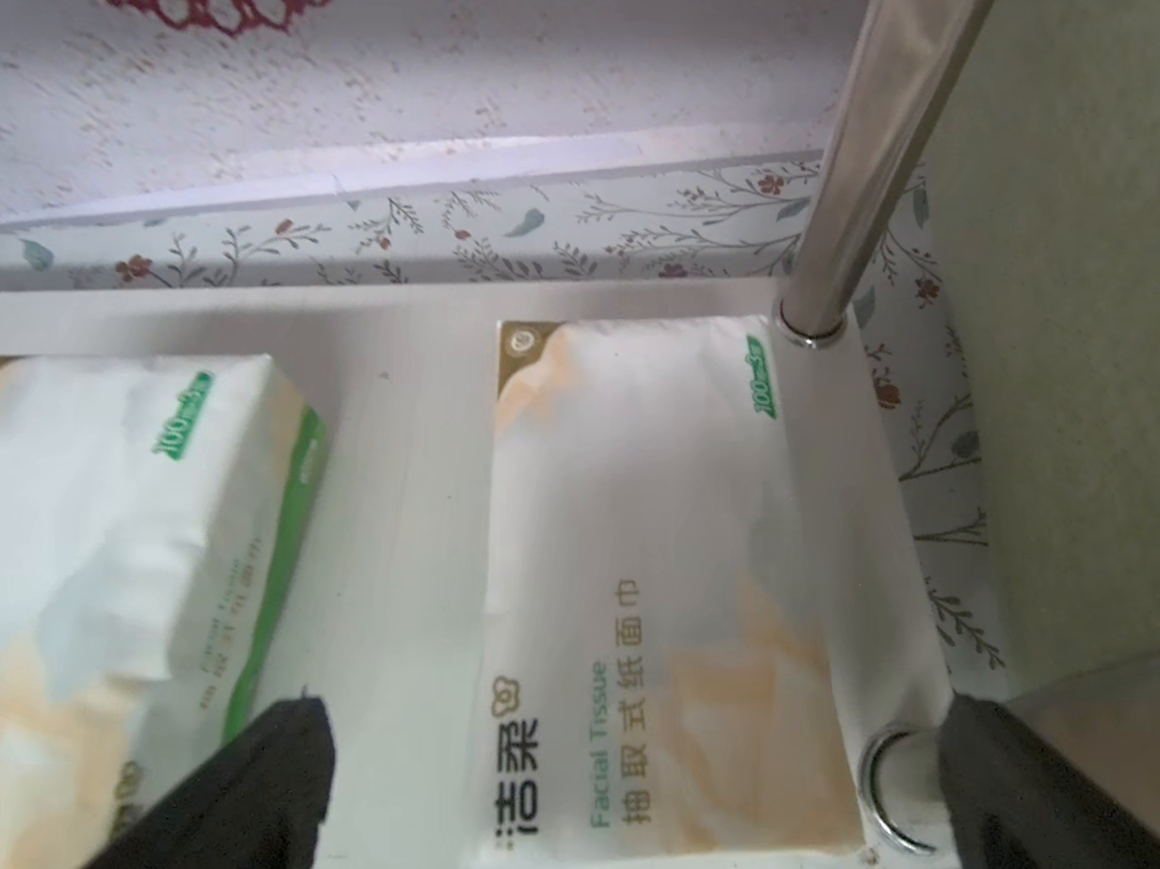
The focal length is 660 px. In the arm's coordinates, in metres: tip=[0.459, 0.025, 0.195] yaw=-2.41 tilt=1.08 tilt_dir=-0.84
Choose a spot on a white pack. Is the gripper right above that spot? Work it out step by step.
White pack: pixel (658, 725)
Spot straight below the gripper: (636, 786)
Gap right in the picture ≈ 0.004 m
Gap up in the picture ≈ 0.011 m
Picture right, in the arm's axes = (cos(yaw), sin(yaw)) = (cos(-2.41), sin(-2.41)) = (-0.744, -0.668)
Picture up, in the arm's axes = (-sin(yaw), cos(yaw)) = (0.668, -0.744)
Move = gap right × picture right + gap up × picture up = 0.004 × (-0.744, -0.668) + 0.011 × (0.668, -0.744) = (0.004, -0.011) m
Target = tip + move = (0.459, 0.025) + (0.004, -0.011) = (0.463, 0.014) m
Length of the move = √(0.004² + (-0.011)²) = 0.012 m
Lined up (within 0.02 m)? 0.012 < 0.02, so yes
